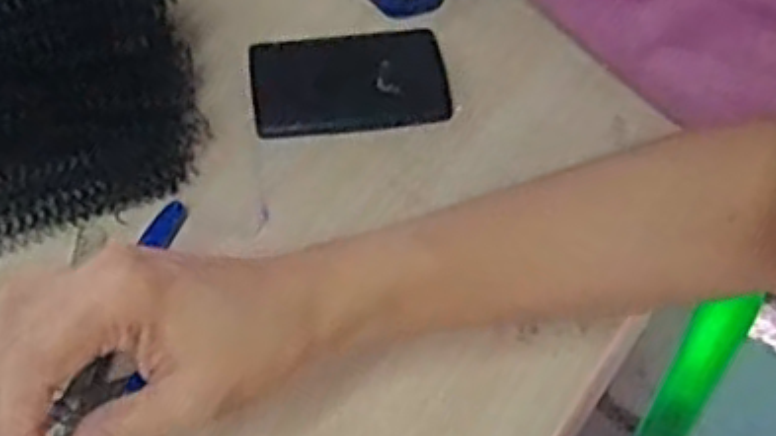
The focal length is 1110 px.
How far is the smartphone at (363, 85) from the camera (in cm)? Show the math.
Opposite edges: (250, 93), (446, 73)
Physical size parallel to the image plane ≈ 10.3 cm
Size in pixels = √((446 − 250)² + (93 − 73)²) = 197 px
Depth = focal length × physical size ÷ size in pixels = 1110 × 10.3 ÷ 197 = 58.0 cm
